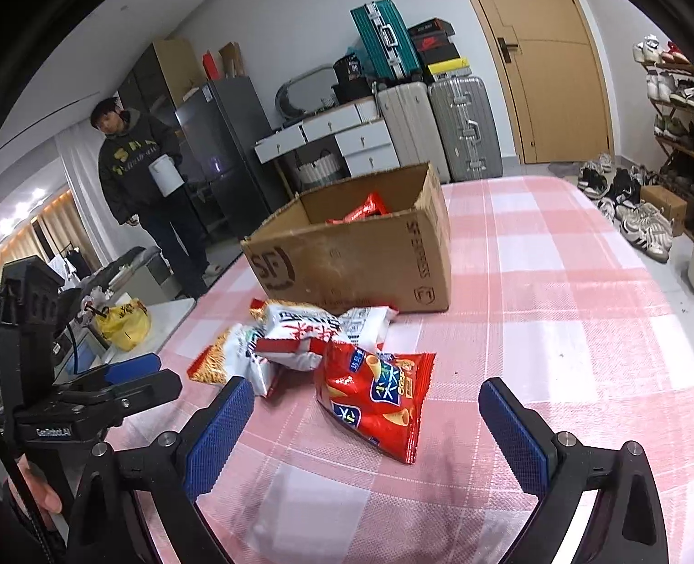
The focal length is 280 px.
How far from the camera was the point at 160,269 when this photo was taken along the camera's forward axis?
5.312ft

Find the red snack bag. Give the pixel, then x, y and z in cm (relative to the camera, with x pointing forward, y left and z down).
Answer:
(376,398), at (15.4, -1.7, 6.8)

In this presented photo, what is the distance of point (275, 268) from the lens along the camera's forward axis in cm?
27.9

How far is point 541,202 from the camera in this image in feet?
1.11

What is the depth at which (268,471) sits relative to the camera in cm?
17.2

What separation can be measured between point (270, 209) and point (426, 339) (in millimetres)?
2247

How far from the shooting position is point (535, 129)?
1.57m

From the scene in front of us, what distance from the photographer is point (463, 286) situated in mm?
260

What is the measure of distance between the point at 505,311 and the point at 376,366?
0.434 ft

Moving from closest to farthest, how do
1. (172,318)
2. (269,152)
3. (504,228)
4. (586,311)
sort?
(586,311) → (504,228) → (172,318) → (269,152)

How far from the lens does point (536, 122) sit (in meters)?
1.53

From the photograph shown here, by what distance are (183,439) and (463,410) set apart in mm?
166

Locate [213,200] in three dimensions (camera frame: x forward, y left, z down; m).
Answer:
(2.389, 1.281, -0.788)

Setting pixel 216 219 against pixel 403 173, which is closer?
pixel 403 173

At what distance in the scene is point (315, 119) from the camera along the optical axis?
167.0cm

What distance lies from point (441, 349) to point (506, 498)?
0.418 feet

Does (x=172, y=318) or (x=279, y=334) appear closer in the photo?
(x=279, y=334)

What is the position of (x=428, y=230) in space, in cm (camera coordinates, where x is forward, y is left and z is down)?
(20.1, -6.0, -3.9)
